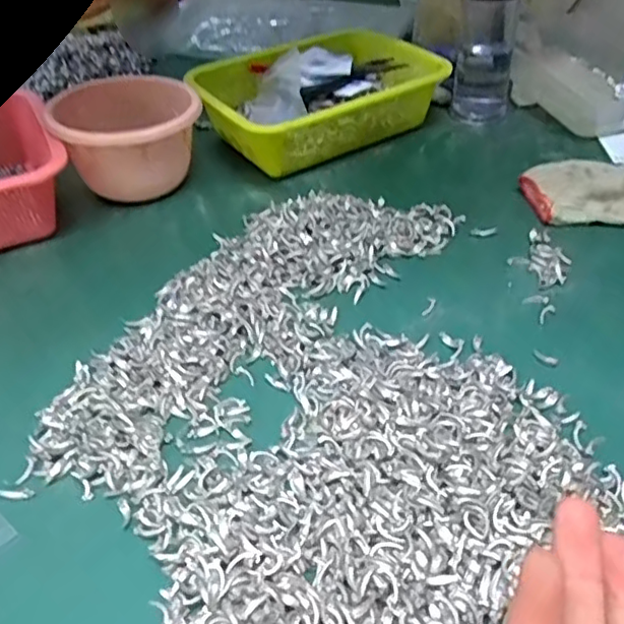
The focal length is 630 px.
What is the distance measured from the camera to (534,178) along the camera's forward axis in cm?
62.4

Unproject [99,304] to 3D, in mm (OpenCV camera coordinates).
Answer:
(-182, -7, 537)

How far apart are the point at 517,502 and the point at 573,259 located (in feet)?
0.846

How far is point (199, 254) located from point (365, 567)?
0.341 metres

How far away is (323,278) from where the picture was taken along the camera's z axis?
0.535 metres

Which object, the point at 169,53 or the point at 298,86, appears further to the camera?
the point at 169,53

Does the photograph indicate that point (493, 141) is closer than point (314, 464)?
No

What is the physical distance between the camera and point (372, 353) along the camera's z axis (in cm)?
46.3

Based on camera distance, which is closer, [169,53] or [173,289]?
[173,289]

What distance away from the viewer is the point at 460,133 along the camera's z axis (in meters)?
0.756

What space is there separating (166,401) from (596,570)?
0.321 m

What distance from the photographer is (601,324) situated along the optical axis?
1.570 feet

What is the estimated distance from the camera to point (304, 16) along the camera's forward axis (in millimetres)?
1000

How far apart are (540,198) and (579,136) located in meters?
0.179

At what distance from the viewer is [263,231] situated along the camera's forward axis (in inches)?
22.88

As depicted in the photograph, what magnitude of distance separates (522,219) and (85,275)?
0.413 meters

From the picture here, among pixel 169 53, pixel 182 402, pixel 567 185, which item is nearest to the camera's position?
pixel 182 402

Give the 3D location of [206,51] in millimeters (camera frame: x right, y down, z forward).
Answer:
(-160, -395, 955)

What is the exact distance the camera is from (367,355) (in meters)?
0.461

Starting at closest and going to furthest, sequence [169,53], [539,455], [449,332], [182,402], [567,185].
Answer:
[539,455] < [182,402] < [449,332] < [567,185] < [169,53]

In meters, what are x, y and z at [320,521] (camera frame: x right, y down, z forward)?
(0.005, 0.118, 0.353)

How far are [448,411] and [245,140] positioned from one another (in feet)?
1.266

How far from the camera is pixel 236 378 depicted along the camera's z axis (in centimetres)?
45.5
